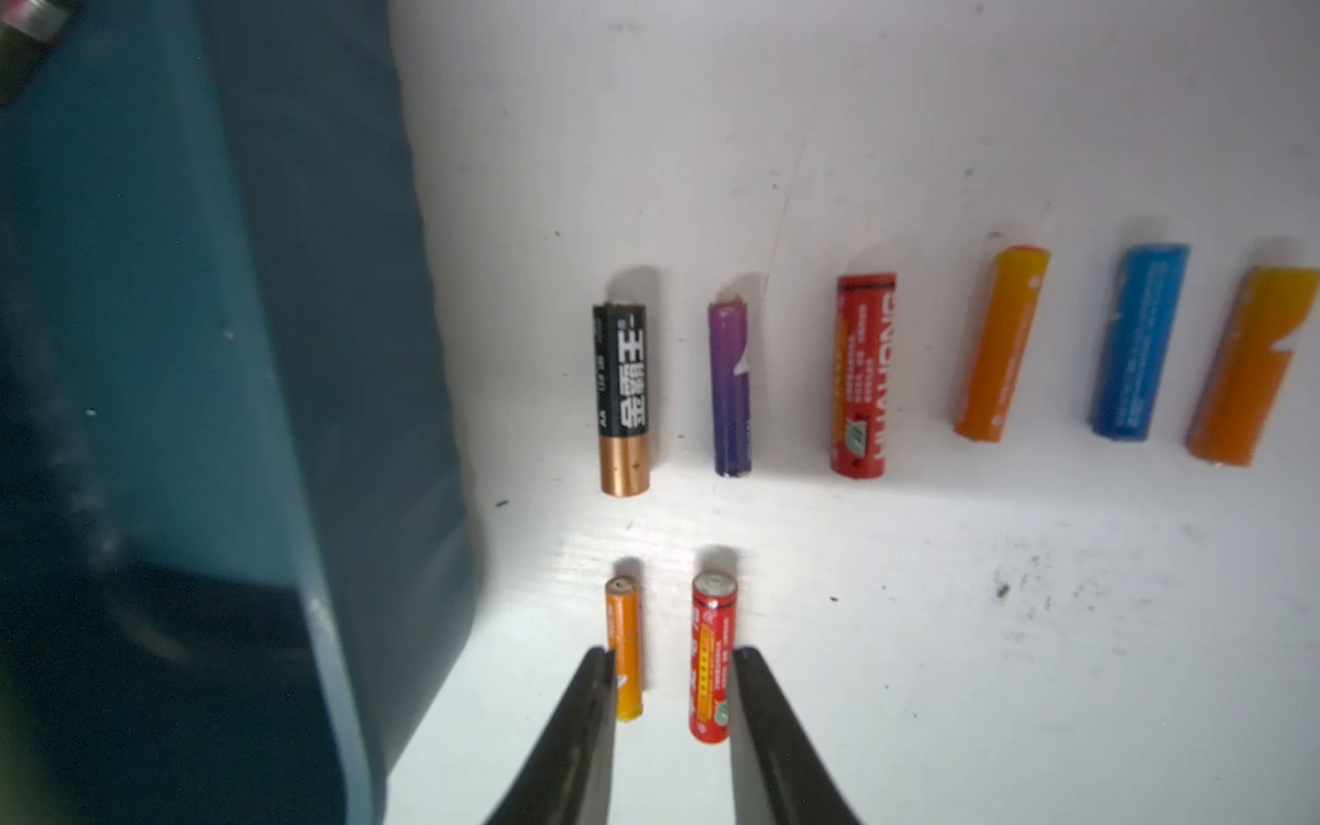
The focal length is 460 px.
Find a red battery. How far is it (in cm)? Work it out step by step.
Location: (711, 657)
Edge pixels: (706, 743), (715, 571)
Size in the image = sqrt((715 - 706)**2 + (743 - 571)**2) = 172 px
Physical size ~ 5.2 cm
Depth = focal length * physical size / size in the image = 460 * 5.2 / 172 = 13.9 cm
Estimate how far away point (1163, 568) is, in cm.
12.4
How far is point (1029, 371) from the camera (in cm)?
11.7
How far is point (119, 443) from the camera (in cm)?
15.0
